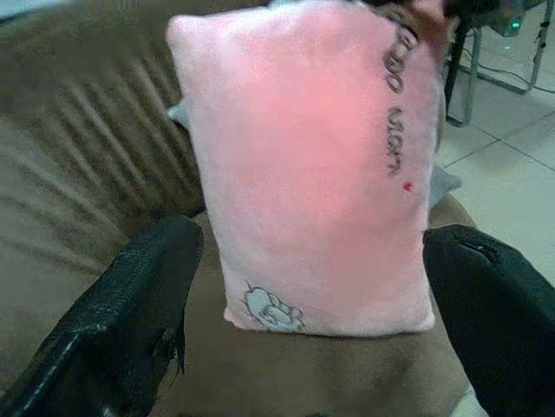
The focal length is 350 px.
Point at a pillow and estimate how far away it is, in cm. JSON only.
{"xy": [310, 95], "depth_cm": 30.0}
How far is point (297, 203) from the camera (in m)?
0.339
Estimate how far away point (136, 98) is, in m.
0.565
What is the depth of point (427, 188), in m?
0.350
